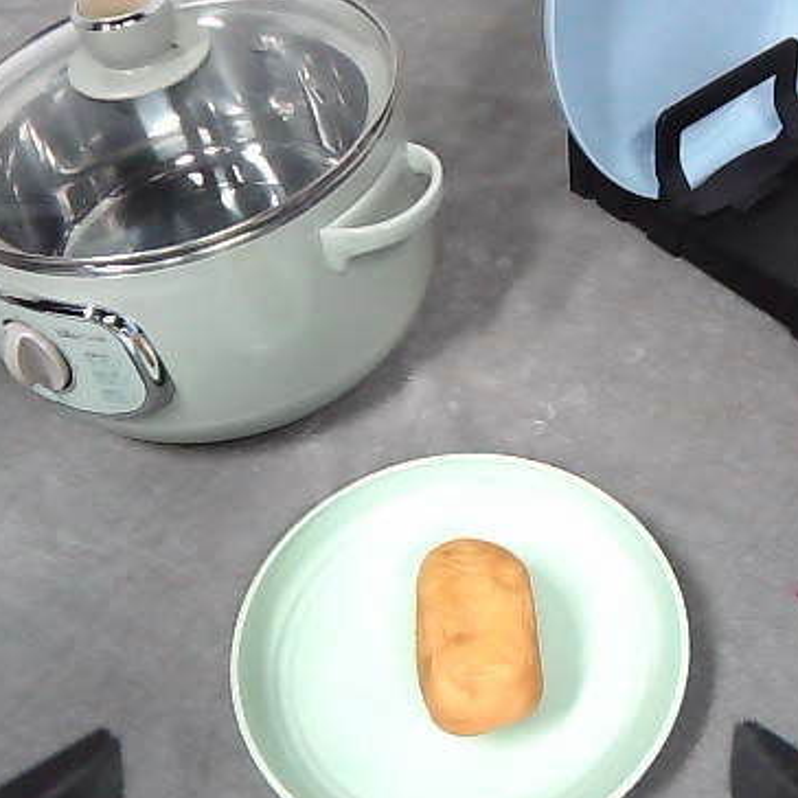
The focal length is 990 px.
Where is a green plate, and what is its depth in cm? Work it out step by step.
Position in the image: (343, 737)
Edges: (231, 659), (687, 659)
Size in pixels = 687 - 231 = 456 px
Actual size ≈ 19.7 cm
Distance from the camera = focal length × actual size / size in pixels = 990 × 19.7 / 456 = 42.8 cm
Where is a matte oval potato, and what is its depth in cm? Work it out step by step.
Position in the image: (479, 634)
Edges: (465, 541), (486, 730)
Size in pixels = √((486 - 465)² + (730 - 541)²) = 190 px
Actual size ≈ 8.3 cm
Distance from the camera = focal length × actual size / size in pixels = 990 × 8.3 / 190 = 43.2 cm
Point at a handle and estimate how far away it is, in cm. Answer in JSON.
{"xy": [347, 240], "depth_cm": 45.3}
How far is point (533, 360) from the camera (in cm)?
55.2
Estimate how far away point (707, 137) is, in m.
0.586
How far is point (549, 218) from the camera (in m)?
0.621
